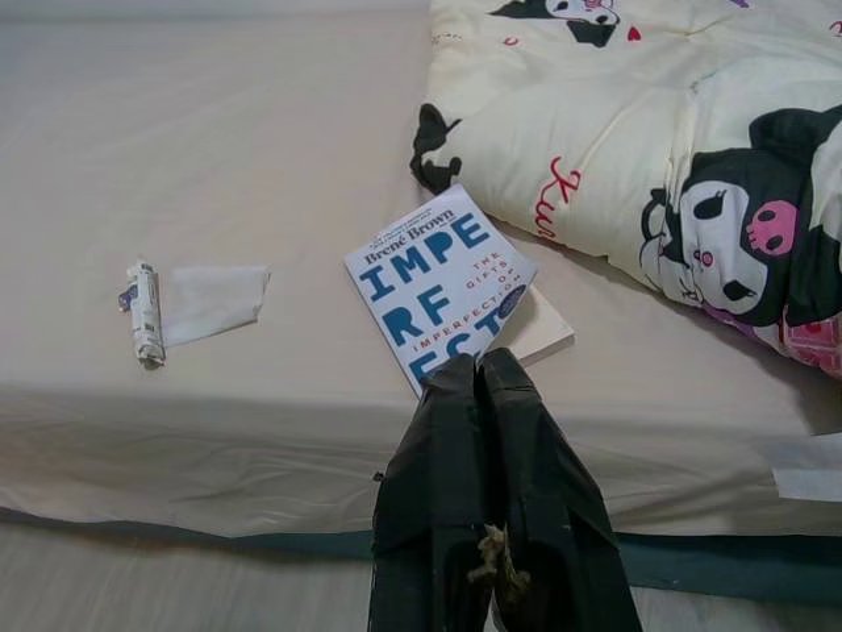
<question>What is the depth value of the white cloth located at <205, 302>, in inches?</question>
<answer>20.3 inches</answer>
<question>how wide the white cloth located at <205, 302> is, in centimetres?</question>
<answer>9.7 centimetres</answer>
